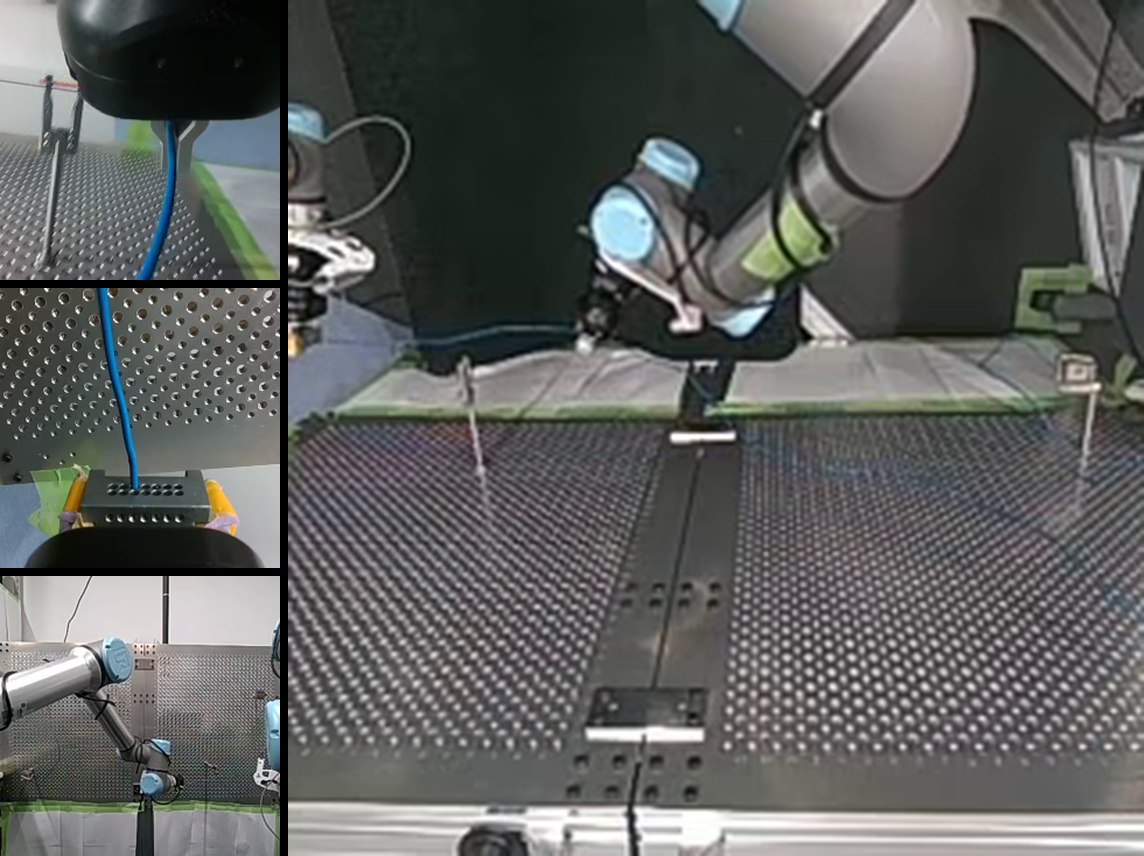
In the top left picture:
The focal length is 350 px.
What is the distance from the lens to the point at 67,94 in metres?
1.12

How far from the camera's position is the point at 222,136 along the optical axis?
3.099ft

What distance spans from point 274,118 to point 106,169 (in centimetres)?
61.7

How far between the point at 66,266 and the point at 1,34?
1.11 metres

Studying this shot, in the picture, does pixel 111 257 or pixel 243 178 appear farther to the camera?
pixel 243 178

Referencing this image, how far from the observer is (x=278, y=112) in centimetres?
102.5

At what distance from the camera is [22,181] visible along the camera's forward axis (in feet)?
1.61

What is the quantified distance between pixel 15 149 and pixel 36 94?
538 millimetres

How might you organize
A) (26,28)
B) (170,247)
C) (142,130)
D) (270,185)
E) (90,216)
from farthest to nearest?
(26,28), (142,130), (270,185), (90,216), (170,247)

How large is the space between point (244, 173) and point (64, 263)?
0.47m

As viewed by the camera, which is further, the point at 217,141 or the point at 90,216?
the point at 217,141

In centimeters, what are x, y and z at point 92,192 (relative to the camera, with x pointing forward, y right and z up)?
(48.7, -6.5, -7.3)

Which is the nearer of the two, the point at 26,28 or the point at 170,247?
the point at 170,247

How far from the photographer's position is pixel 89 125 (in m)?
1.01

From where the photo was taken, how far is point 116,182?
1.767 feet

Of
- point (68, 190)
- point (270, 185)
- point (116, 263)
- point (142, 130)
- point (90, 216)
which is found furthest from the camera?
point (142, 130)

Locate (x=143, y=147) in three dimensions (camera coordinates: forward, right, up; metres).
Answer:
(0.737, 0.009, -0.016)

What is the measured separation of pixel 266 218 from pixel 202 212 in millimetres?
104

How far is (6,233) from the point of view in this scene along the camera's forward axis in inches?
14.26

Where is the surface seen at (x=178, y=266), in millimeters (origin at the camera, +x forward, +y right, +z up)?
(356, 40, -129)

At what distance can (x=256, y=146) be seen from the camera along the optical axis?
919 mm

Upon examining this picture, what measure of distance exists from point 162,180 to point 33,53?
0.89 meters

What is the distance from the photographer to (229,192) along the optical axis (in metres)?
0.58
